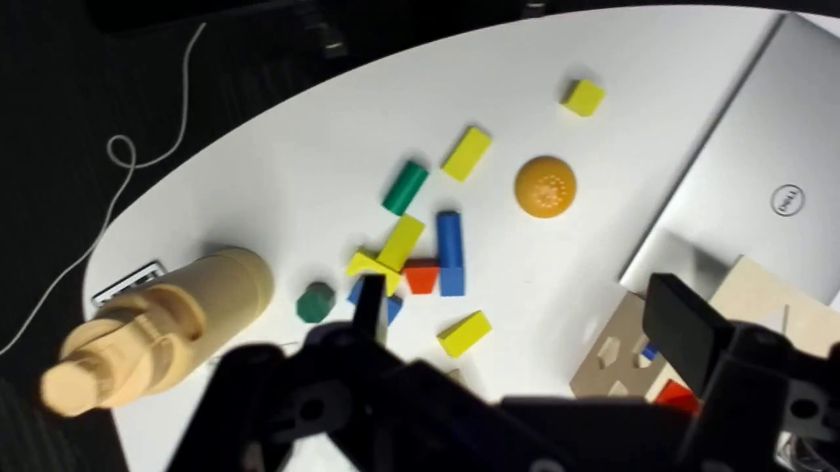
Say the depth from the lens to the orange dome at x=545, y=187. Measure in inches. 21.4 inches
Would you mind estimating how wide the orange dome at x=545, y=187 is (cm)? 6.9 centimeters
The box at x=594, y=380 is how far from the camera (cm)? 55.3 centimeters
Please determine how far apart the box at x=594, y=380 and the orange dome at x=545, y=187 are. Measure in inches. 9.0 inches
